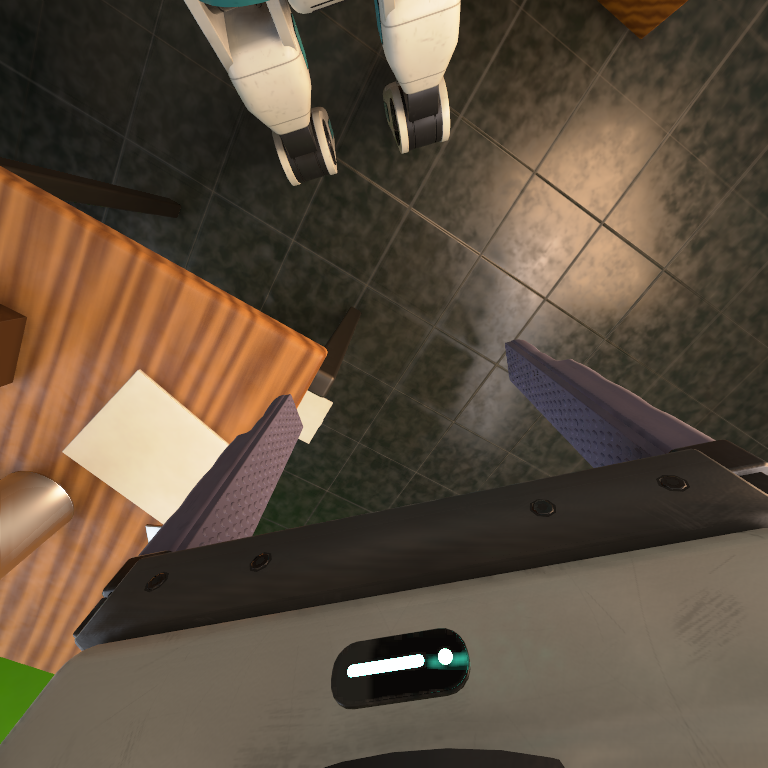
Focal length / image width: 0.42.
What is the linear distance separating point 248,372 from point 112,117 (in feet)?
3.83

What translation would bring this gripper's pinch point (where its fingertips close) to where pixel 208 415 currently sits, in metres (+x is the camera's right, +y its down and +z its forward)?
(-0.317, 0.054, 0.398)

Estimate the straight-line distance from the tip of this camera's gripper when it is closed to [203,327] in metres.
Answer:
0.46

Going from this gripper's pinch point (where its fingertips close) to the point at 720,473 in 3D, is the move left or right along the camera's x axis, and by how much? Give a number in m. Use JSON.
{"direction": "right", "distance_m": 0.053}

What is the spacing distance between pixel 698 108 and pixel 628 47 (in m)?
0.30

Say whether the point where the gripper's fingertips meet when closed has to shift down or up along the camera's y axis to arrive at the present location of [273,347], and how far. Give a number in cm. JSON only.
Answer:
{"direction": "up", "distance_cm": 6.1}

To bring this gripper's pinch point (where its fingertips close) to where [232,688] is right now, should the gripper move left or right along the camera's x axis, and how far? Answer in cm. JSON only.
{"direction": "left", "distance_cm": 3.1}

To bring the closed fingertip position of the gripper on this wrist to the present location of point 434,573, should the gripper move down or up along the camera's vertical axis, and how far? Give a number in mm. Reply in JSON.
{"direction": "down", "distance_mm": 31}

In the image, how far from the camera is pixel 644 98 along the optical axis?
3.517 feet

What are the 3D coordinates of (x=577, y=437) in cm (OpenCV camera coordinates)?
(7.3, 2.0, 13.0)

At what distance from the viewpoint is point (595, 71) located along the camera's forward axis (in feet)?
3.44

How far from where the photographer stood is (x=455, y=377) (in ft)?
4.61

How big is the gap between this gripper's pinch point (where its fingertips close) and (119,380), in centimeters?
59.1

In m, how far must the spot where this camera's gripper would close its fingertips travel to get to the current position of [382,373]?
1.20

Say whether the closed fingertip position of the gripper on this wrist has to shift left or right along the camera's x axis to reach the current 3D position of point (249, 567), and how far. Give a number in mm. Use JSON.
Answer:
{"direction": "left", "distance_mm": 37}

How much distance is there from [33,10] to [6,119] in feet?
1.05

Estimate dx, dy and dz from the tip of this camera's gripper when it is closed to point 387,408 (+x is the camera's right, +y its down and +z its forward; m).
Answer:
(0.006, 0.102, 1.250)

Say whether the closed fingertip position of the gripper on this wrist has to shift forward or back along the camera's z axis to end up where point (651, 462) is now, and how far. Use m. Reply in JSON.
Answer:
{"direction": "back", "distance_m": 0.137}

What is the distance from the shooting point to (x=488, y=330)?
1336 millimetres

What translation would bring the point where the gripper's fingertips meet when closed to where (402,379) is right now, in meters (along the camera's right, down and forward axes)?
(0.066, -0.020, 1.203)
